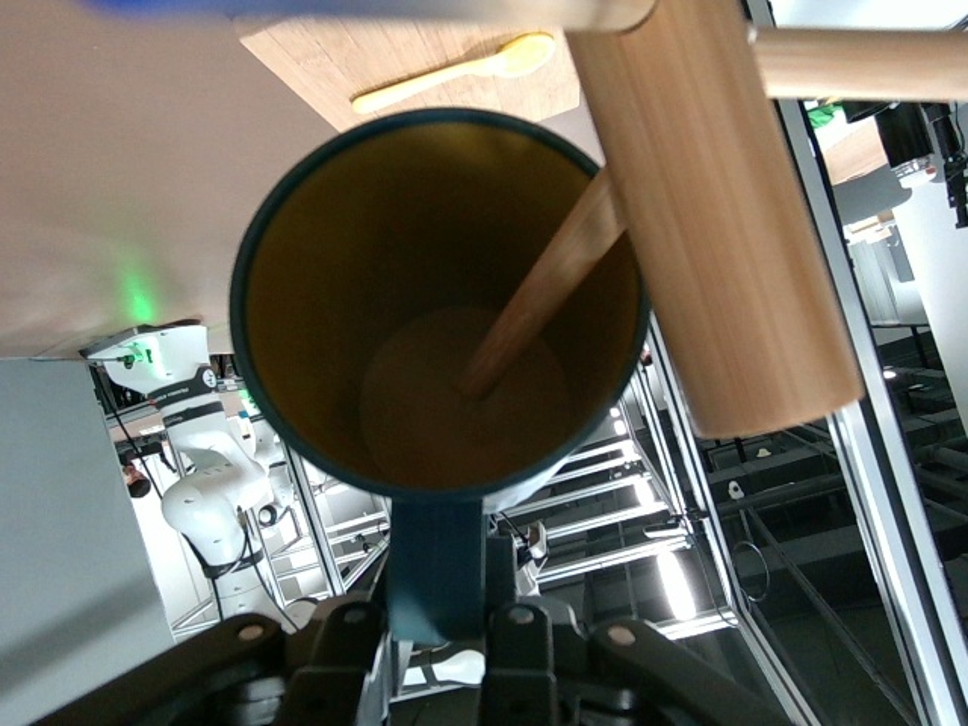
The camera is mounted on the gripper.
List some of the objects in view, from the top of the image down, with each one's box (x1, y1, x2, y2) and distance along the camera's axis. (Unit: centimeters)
wooden mug tree: [355, 0, 968, 437]; 7.8 cm
wooden cutting board: [234, 18, 581, 132]; 43.5 cm
wooden spoon: [351, 32, 555, 113]; 50.8 cm

